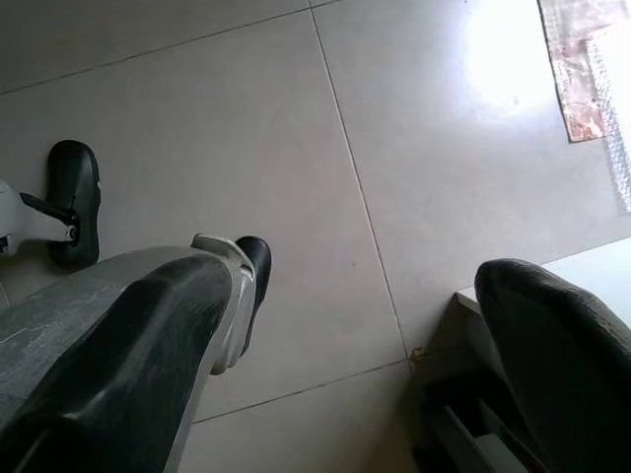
Prompt: Can you measure the surface at column 233, row 231 to the surface at column 553, row 184 in cm? Just the number.
Response: 53.4

Prompt: Can you measure the surface at column 22, row 227 to the surface at column 140, row 113 in cm? Just the number.
Response: 24.3

Prompt: Can you measure the surface at column 397, row 354 to the surface at column 445, row 109 in cm? Just the number.
Response: 41.1

Prompt: Tell me the distance between the camera and the surface at column 140, row 113. I need it in cm. Just the number.
Response: 61.0

Prompt: Is it more than 80cm from the camera to the surface at column 445, row 109? True or false?
Response: False.

Prompt: Which one's further back, the surface at column 233, row 231 or the surface at column 22, row 227?
Response: surface at column 233, row 231

Prompt: Report the depth value at the surface at column 381, row 309. I need it in cm. Just the number.
Response: 66.0

Prompt: What's the depth of the surface at column 553, row 184 in this frame in cm? Just the number.
Response: 65.7

